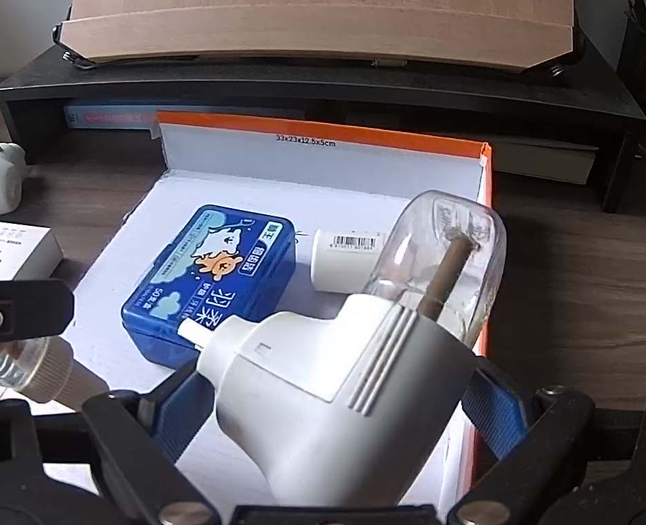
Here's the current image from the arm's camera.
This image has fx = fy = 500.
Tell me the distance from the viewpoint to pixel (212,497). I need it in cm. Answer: 19.4 centimeters
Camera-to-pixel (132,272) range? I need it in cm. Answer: 29.1 centimeters
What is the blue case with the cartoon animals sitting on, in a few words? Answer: The white inside of an open box
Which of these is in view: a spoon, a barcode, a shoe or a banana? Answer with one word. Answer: Barcode
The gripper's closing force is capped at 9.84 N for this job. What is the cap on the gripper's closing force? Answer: The closing force is capped at 9.84 N.
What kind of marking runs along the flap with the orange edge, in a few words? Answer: Small printed numbers ending in cm
